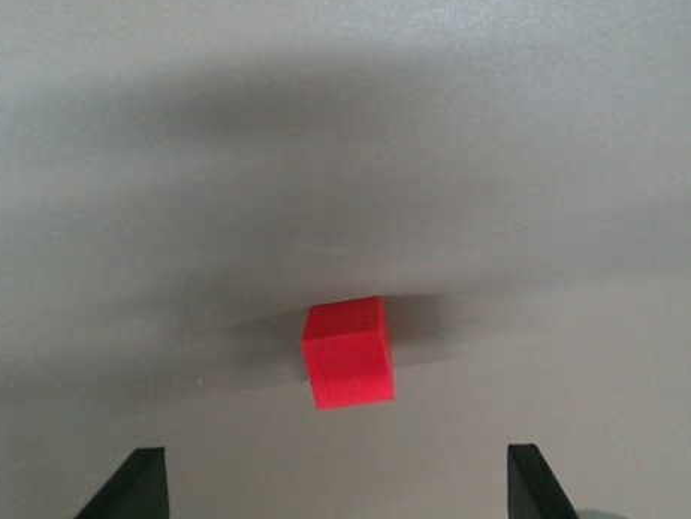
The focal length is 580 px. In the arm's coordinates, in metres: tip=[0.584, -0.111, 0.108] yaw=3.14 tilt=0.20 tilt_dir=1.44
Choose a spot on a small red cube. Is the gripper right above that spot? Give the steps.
Small red cube: at (347, 352)
Spot straight below the gripper: (354, 315)
Gap right in the image ≈ -0.003 m
Gap up in the image ≈ -0.012 m
Image right, in the arm's axes = (cos(yaw), sin(yaw)) = (cos(3.14), sin(3.14)) = (-1.000, 0.002)
Image up, in the arm's axes = (-sin(yaw), cos(yaw)) = (-0.002, -1.000)
Move = gap right * image right + gap up * image up = -0.003 * (-1.000, 0.002) + (-0.012) * (-0.002, -1.000) = (0.003, 0.012) m
New position = tip + move = (0.584, -0.111) + (0.003, 0.012) = (0.587, -0.099) m
Distance to move = sqrt(0.003^2 + 0.012^2) = 0.012 m
Lined up (within 0.02 m)? 0.012 < 0.02, so yes
